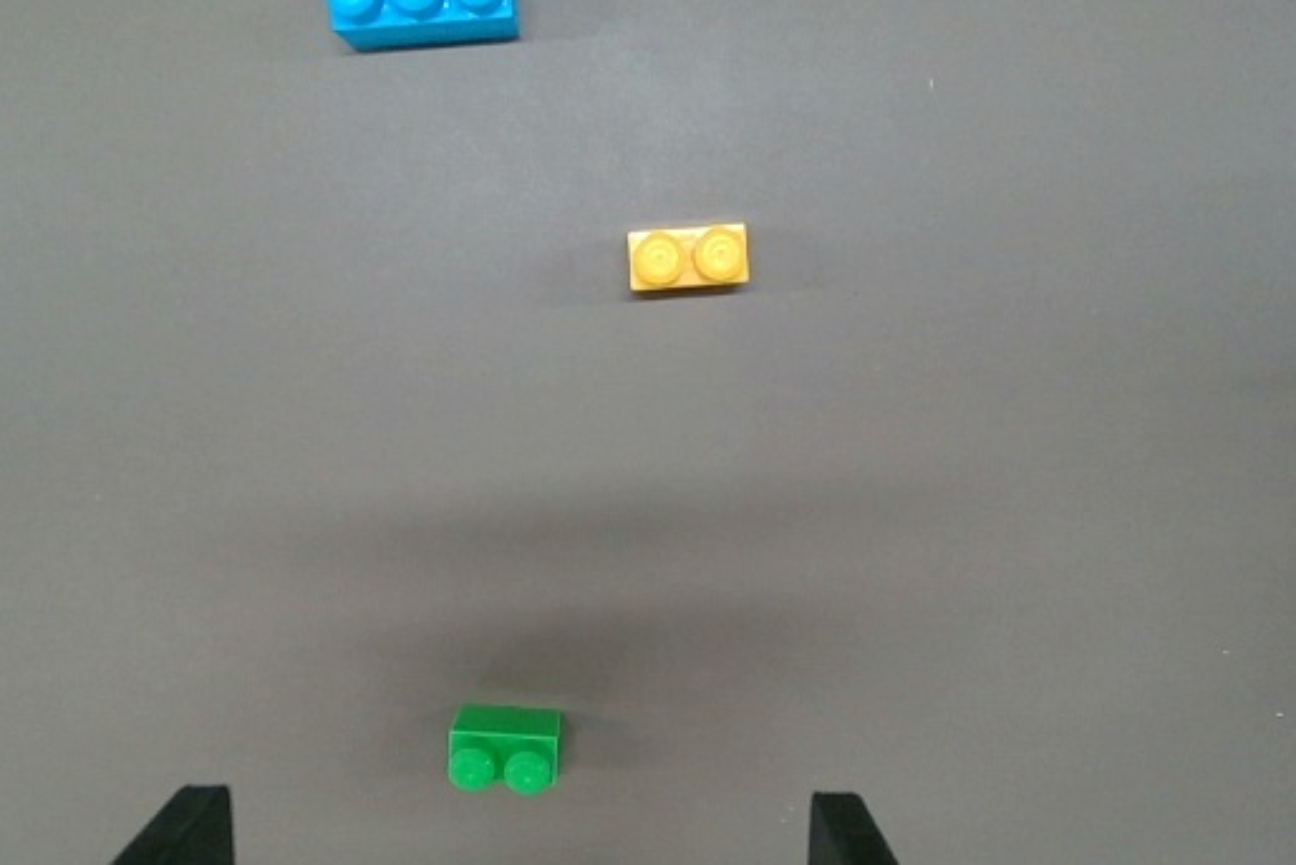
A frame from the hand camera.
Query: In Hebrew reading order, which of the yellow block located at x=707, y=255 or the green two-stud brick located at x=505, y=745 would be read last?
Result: The green two-stud brick
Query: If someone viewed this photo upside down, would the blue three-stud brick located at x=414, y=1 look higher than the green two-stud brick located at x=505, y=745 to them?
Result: No
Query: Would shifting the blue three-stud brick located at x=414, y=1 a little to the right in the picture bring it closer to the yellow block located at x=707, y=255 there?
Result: Yes
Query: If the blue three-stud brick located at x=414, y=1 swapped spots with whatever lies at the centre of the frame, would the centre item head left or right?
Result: Left
